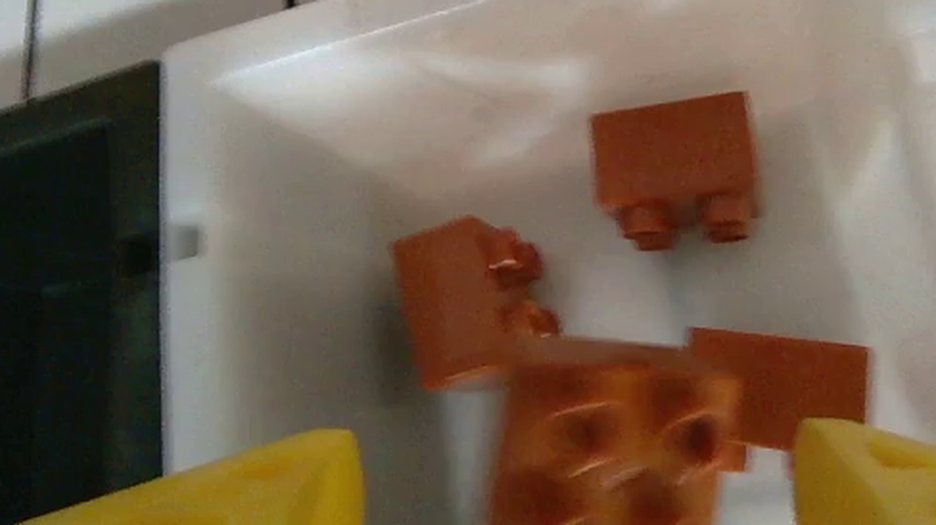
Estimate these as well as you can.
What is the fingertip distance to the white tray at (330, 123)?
3.1 in
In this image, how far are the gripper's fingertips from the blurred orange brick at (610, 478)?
1.3 in
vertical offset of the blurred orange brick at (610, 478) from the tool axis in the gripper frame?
1.0 in down
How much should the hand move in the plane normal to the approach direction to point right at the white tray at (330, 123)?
1.7 in left / 0.8 in up
